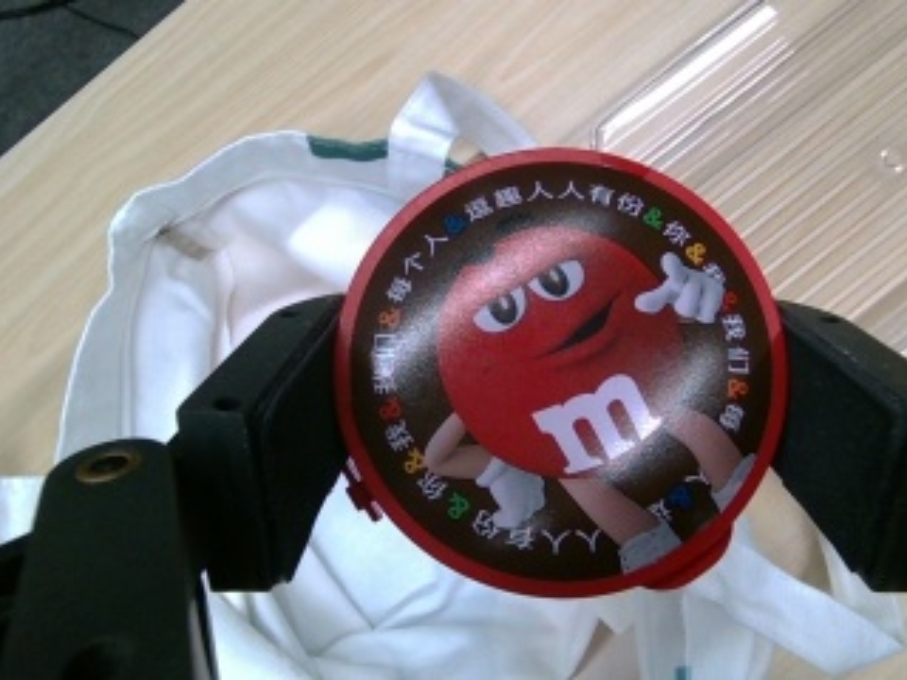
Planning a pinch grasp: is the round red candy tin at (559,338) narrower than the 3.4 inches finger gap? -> Yes
